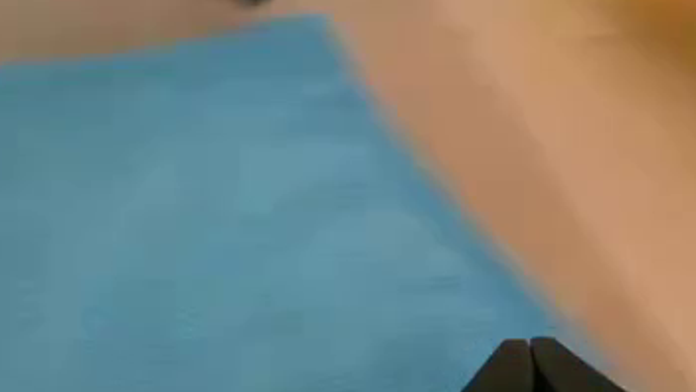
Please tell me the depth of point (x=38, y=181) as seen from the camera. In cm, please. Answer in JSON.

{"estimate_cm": 20.5}

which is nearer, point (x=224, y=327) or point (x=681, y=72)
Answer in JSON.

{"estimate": "point (x=224, y=327)"}

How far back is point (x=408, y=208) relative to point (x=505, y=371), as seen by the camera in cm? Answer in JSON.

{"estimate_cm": 11.2}

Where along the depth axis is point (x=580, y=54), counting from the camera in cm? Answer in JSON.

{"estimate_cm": 26.4}

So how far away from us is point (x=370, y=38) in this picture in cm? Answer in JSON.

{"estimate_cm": 26.7}

